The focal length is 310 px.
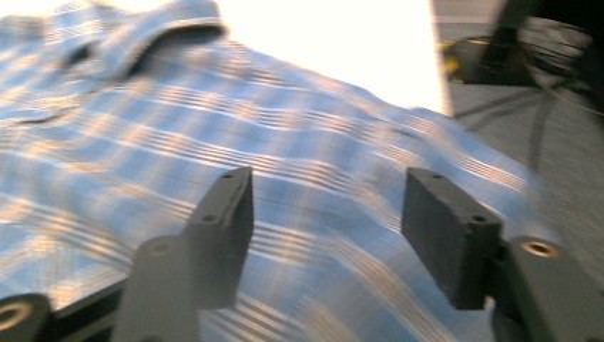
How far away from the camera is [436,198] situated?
83 millimetres

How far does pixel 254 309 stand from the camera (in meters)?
0.14

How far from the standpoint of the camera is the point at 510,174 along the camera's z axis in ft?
0.61

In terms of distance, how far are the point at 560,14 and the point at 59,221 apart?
155.8cm

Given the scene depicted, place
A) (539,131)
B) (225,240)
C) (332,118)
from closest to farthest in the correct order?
(225,240) < (332,118) < (539,131)

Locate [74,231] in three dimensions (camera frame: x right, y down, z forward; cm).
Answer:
(-12.8, 3.5, 17.4)

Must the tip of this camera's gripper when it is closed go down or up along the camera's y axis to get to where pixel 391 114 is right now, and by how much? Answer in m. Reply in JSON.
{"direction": "up", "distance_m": 0.046}

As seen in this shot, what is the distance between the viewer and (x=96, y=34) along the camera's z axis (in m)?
0.27

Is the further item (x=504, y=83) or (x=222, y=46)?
(x=504, y=83)

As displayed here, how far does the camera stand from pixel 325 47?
0.28 metres

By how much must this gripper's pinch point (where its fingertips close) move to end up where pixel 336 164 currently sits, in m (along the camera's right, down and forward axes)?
(0.013, -0.010, 0.083)

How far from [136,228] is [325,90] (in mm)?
162

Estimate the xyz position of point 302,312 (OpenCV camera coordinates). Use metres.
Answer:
(0.001, 0.067, 0.145)

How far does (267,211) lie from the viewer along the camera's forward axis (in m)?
0.18

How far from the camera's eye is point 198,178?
0.19 m

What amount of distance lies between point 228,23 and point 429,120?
226 mm

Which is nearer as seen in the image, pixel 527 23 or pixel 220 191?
pixel 220 191

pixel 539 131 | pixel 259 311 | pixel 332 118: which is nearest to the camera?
pixel 259 311

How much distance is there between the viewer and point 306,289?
0.493ft

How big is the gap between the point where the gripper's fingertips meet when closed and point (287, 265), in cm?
6.4

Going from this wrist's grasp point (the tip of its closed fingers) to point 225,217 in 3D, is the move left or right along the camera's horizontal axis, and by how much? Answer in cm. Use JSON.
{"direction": "left", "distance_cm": 2.7}

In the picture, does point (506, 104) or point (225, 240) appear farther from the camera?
point (506, 104)

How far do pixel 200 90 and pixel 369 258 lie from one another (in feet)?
0.60

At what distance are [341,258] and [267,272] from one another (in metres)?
0.04

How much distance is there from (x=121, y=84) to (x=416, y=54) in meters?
0.25

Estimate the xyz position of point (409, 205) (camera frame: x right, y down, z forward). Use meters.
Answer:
(0.036, 0.012, 0.102)

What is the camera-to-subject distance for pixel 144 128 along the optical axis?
0.741 ft
